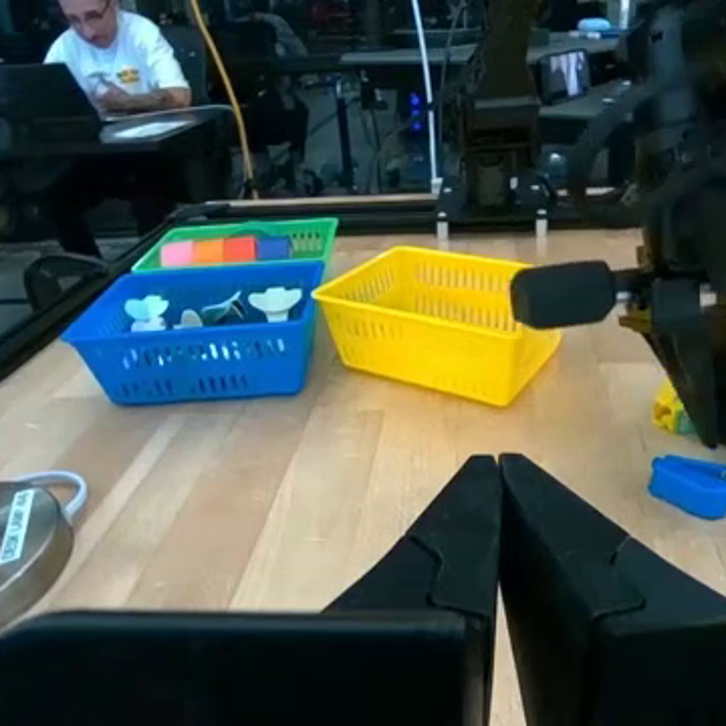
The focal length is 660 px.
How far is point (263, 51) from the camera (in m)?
2.717
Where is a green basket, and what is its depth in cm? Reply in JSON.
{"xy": [311, 232], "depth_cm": 58.7}
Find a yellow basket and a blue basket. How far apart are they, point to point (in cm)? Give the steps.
Yellow basket: at (428, 331), depth ≈ 39.7 cm
Blue basket: at (238, 359), depth ≈ 40.9 cm
Gap across the image ≈ 12.0 cm
Depth gap = 40.9 - 39.7 = 1.2 cm
Total distance = sqrt(gap across the image^2 + depth gap^2) = sqrt(12.0^2 + 1.2^2) = 12.1 cm
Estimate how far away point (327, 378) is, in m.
0.447
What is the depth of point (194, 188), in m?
2.139
